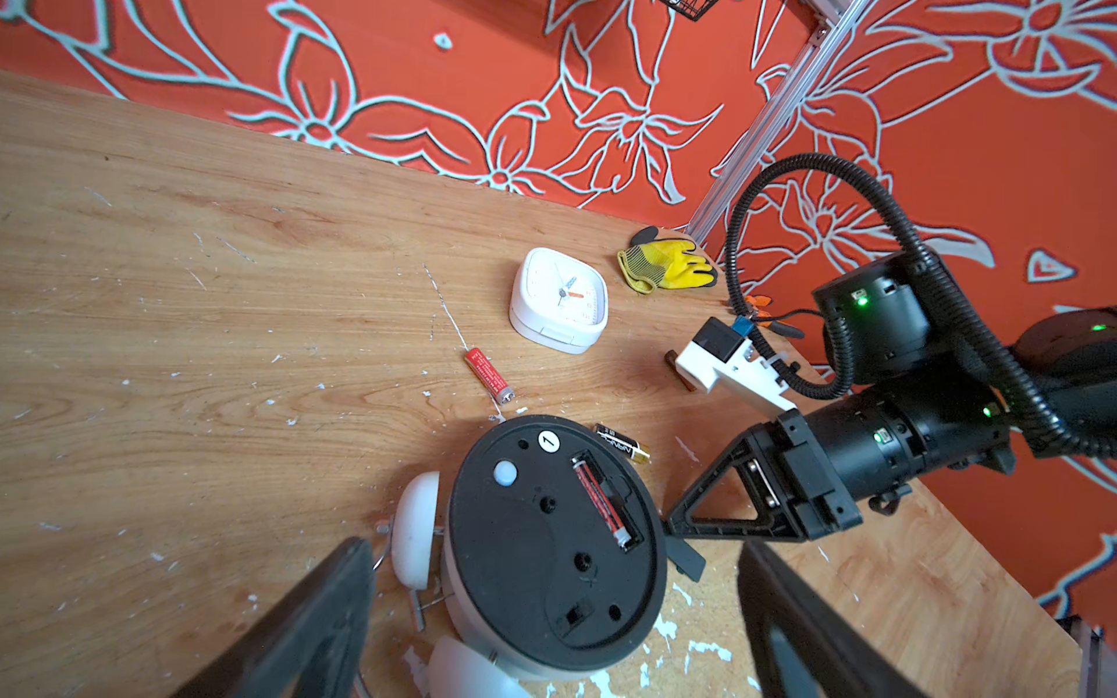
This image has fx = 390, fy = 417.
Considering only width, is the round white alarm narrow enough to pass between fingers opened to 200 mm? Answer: Yes.
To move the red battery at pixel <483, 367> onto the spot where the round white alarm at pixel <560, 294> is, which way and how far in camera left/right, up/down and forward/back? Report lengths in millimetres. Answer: 59 mm right / 61 mm up / 78 mm forward.
